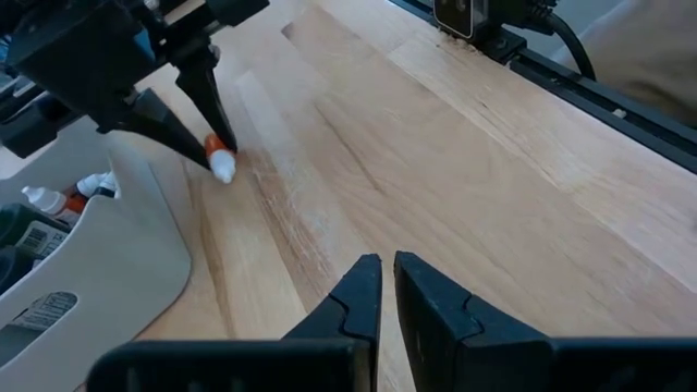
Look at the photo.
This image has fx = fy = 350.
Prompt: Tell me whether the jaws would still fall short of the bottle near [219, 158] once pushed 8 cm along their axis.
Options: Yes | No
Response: Yes

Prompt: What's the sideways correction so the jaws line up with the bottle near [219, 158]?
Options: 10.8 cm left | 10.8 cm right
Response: 10.8 cm left

